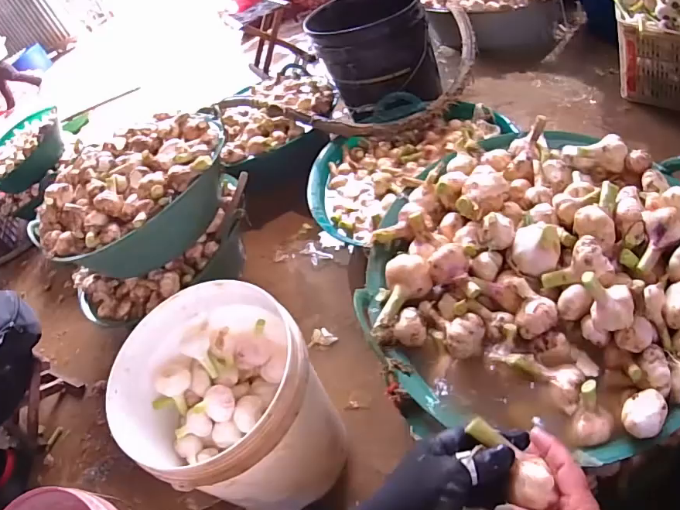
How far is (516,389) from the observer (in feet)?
1.650

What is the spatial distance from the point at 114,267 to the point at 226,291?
1.741 feet

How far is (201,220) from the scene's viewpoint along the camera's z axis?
1088 millimetres

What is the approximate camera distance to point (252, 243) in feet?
4.475

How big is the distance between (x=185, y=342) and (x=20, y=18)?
9.371 m

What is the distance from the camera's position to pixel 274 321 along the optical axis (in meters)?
0.754

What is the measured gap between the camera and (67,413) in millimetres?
1119

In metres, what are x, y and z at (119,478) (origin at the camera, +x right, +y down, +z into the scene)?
(-0.511, 0.523, 0.941)

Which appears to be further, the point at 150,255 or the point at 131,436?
the point at 150,255

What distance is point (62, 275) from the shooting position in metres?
1.556

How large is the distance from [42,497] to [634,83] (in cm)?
179.7

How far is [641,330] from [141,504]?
0.999m

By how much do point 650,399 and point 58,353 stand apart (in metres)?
1.499

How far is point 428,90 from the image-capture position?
1273 millimetres

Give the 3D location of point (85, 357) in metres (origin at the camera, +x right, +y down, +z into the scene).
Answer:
(-0.758, 0.296, 1.248)

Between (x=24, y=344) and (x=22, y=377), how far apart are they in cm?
11.3

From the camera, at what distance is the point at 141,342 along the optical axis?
714 mm

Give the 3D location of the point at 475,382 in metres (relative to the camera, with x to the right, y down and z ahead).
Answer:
(0.162, 0.143, 0.526)

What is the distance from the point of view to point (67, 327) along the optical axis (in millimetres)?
1363
